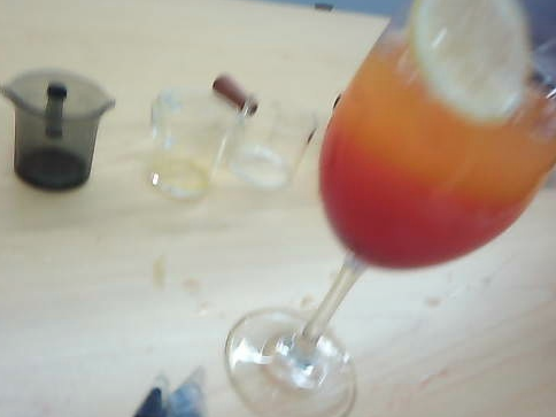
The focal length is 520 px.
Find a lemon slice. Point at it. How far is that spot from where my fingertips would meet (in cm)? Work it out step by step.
Where the fingertips would meet: at (166, 410), depth ≈ 9.5 cm
Lemon slice: at (469, 33), depth ≈ 15.0 cm
Forward = object depth - fingertip depth = 15.0 - 9.5 = 5.5 cm
Right of the fingertips ≈ 8.1 cm
Down from the fingertips ≈ -8.6 cm
Straight-line distance = √(forward² + right² + down²) = √(5.5² + 8.1² + (-8.6)²) = 13.0 cm
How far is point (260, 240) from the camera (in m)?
0.366
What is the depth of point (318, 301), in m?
0.335
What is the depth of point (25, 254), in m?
0.300
